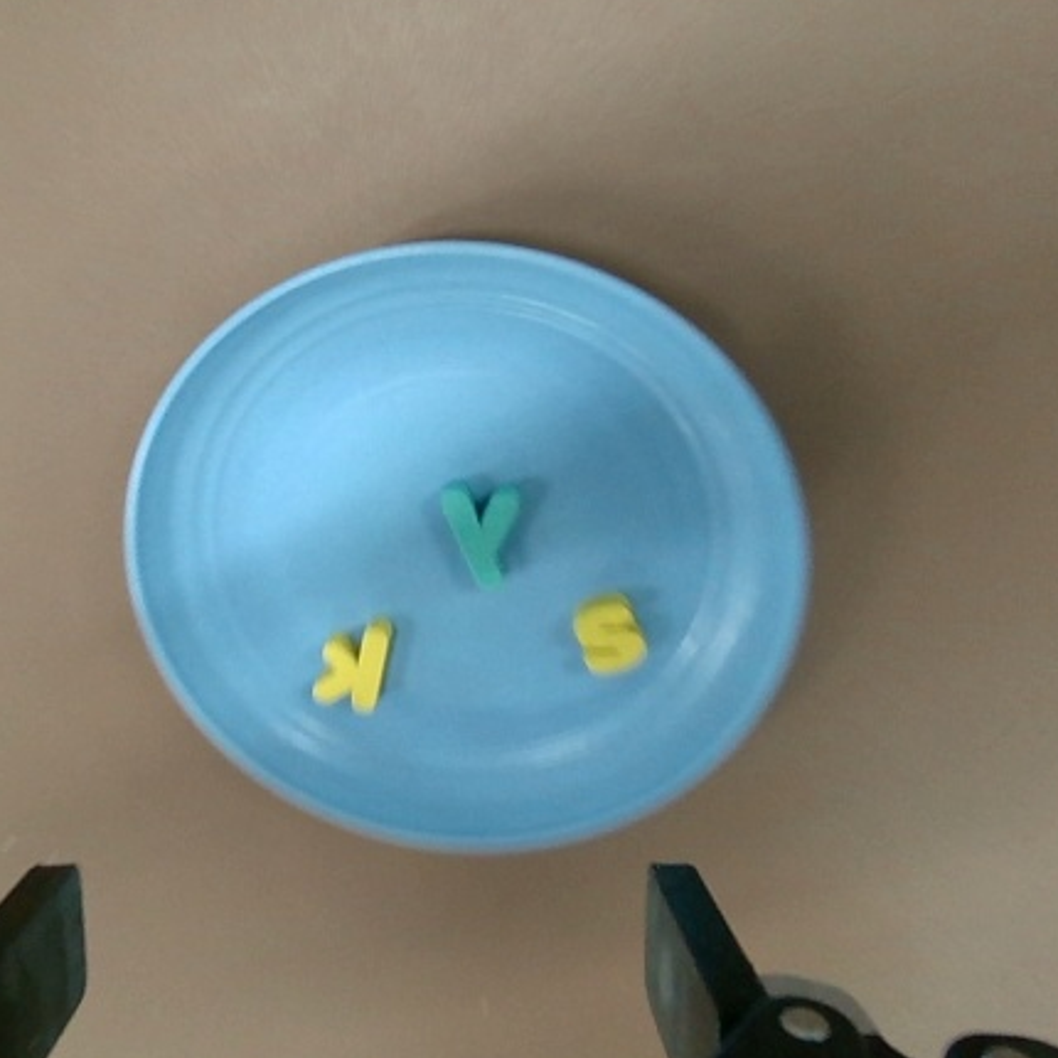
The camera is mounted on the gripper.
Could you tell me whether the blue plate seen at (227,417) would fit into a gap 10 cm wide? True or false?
false
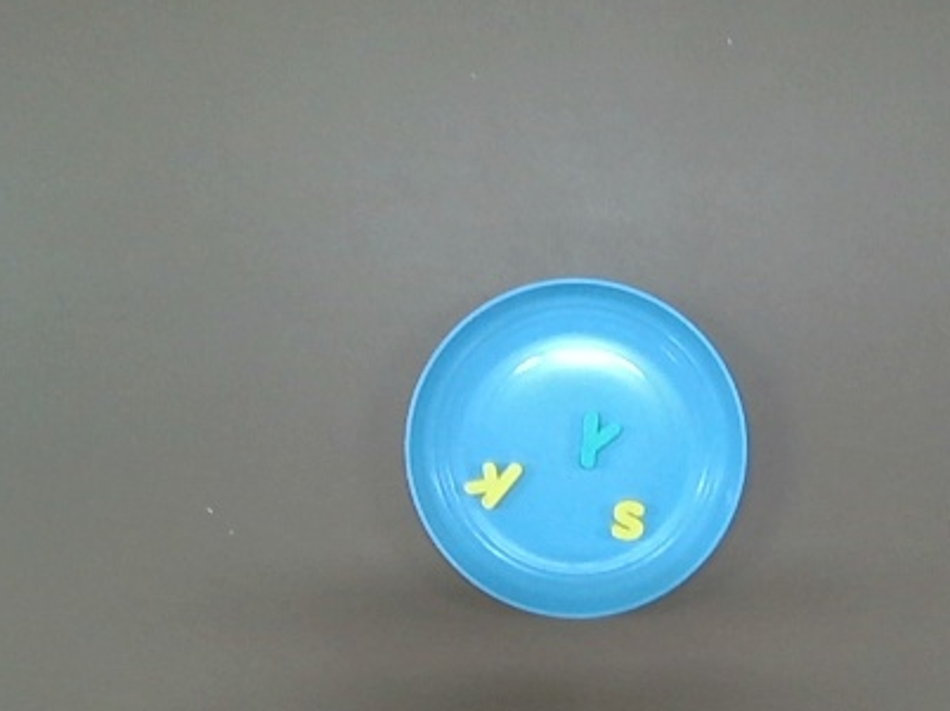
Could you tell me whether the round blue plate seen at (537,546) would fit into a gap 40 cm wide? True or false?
true
